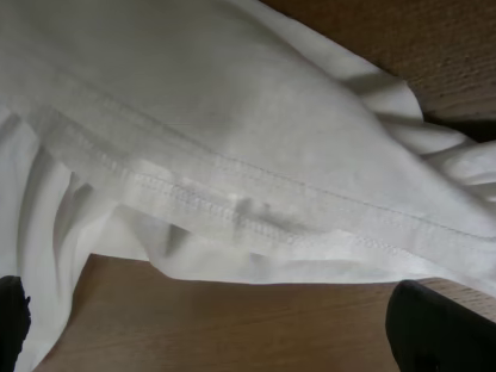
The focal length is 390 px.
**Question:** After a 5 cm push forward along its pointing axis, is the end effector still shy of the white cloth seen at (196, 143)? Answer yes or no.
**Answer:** yes

